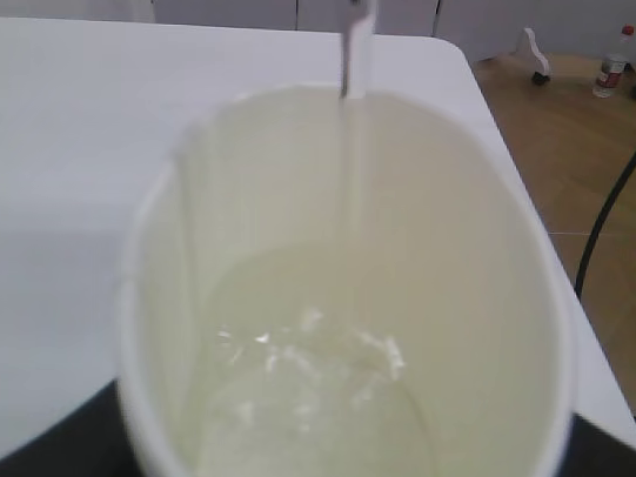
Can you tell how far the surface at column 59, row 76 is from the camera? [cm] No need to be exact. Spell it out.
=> Forty-one centimetres
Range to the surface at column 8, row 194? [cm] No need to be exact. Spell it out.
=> Thirty-one centimetres
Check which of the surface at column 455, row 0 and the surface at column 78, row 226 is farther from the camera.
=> The surface at column 455, row 0
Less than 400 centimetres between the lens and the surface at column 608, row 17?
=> Yes
